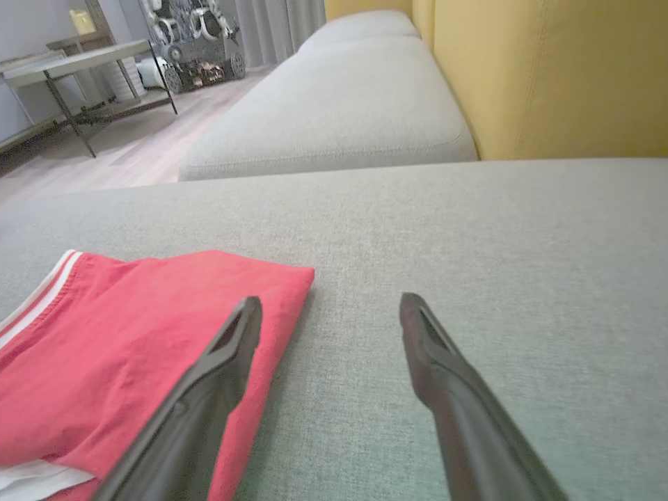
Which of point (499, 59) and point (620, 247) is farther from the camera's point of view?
point (499, 59)

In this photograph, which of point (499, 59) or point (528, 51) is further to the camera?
point (499, 59)

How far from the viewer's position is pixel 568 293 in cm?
22.2

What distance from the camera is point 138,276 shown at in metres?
0.24

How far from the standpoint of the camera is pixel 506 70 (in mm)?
498

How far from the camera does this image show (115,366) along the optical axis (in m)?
0.18

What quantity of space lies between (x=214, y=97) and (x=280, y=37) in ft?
3.96

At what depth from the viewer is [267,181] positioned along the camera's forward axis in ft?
1.42

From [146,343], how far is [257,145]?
20.18 inches

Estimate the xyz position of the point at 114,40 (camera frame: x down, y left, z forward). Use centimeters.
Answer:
(-186.8, 194.6, 305.4)

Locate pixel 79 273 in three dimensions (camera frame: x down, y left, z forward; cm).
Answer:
(1.8, 20.1, 26.1)

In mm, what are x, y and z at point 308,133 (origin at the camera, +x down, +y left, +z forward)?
(-209, 46, 629)

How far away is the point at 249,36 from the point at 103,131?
1826 mm

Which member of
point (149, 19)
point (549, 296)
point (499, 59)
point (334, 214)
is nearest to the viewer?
point (549, 296)

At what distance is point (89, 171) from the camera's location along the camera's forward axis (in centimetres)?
174.4

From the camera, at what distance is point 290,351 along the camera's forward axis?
0.695 feet

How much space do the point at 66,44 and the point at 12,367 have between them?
10.348 feet

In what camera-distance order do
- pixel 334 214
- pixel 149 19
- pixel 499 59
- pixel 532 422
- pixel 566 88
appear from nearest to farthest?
pixel 532 422, pixel 334 214, pixel 566 88, pixel 499 59, pixel 149 19

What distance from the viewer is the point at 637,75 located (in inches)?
16.46

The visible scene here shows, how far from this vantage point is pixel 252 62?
355.8 centimetres

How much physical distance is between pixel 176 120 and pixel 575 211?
8.193ft

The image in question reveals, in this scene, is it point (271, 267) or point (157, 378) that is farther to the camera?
point (271, 267)

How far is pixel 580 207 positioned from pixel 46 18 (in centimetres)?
375.9
